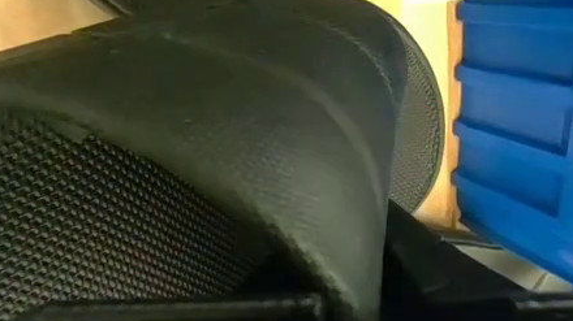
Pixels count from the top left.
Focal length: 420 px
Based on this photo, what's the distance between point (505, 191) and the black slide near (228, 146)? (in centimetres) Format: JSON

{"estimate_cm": 20}

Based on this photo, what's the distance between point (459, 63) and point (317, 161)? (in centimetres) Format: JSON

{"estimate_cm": 18}

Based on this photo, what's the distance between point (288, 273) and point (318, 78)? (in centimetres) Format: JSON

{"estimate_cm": 4}

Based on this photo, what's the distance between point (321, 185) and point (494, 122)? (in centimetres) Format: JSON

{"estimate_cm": 18}

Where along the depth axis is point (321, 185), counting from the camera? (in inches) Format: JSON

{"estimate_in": 3}

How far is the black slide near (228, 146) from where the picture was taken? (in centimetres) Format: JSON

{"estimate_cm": 7}

